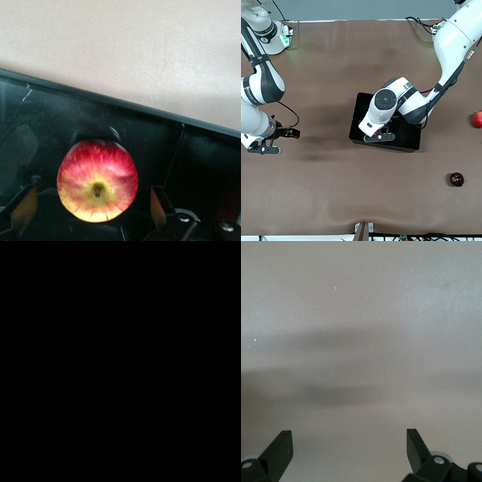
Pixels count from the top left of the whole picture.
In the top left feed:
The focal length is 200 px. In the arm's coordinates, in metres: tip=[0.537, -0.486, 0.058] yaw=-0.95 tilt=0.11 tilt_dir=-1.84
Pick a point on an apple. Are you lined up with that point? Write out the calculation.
Apple: at (97, 187)
Going straight down, the gripper lands at: (93, 195)
Error right in the image ≈ 0.004 m
Error up in the image ≈ 0.006 m
Image right, in the arm's axes = (cos(yaw), sin(yaw)) = (cos(-0.95), sin(-0.95)) = (0.582, -0.813)
Image up, in the arm's axes = (-sin(yaw), cos(yaw)) = (0.813, 0.582)
Move = error right × image right + error up × image up = 0.004 × (0.582, -0.813) + 0.006 × (0.813, 0.582) = (0.007, 0.000) m
Goal = tip + move = (0.537, -0.486) + (0.007, 0.000) = (0.544, -0.486) m
Distance to move = √(0.007² + 0.000²) = 0.007 m
Lined up (within 0.02 m)? 0.007 < 0.02, so yes
